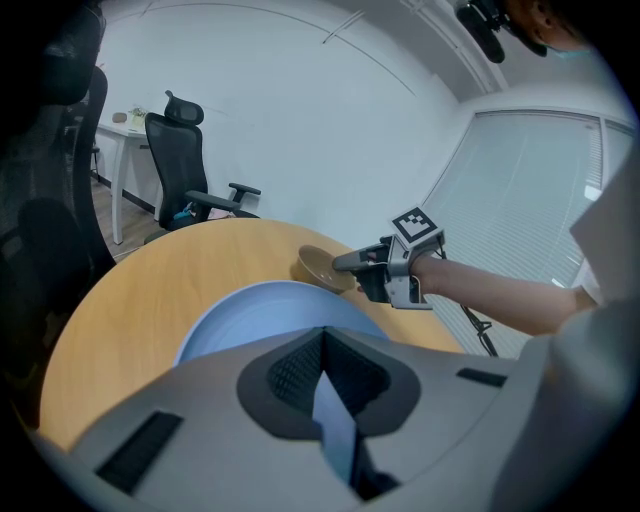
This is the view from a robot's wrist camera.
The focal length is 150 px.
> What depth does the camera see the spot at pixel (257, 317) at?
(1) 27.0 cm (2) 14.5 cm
2
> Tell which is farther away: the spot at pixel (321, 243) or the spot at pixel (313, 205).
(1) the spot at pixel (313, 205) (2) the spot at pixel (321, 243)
1
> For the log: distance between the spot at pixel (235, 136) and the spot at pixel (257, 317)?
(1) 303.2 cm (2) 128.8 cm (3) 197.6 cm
2
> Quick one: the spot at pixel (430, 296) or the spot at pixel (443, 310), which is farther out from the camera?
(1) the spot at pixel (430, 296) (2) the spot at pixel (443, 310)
1
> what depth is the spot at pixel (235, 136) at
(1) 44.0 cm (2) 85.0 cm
2
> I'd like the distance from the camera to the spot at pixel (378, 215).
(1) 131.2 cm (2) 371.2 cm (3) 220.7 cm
1
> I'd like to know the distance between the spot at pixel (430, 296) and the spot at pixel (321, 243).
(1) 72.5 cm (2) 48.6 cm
1
